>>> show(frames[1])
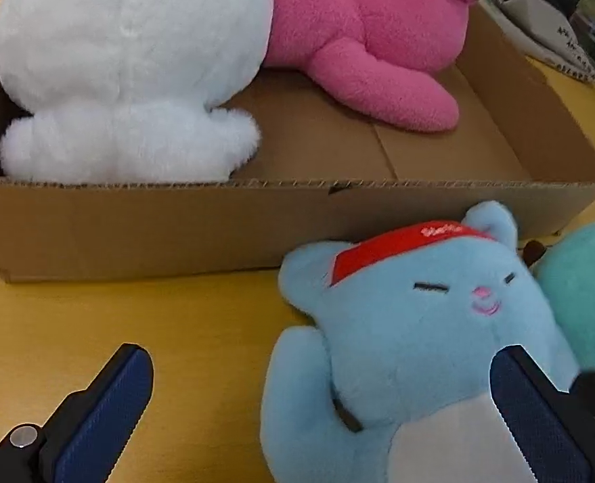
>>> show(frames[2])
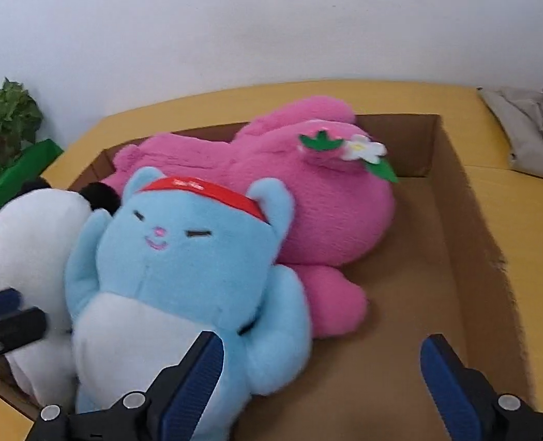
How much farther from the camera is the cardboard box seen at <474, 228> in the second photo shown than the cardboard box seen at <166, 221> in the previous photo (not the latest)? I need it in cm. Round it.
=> 4
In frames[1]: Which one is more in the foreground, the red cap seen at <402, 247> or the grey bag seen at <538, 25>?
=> red cap
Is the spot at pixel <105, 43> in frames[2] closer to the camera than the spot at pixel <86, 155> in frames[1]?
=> no
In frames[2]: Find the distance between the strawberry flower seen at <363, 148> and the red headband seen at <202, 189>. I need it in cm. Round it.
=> 10
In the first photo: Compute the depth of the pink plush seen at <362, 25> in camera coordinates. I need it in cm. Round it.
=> 30
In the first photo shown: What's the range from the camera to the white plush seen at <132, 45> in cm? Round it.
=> 16
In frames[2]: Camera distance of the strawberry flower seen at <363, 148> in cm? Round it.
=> 19
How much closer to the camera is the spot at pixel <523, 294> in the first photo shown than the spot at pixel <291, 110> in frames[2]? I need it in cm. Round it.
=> 15
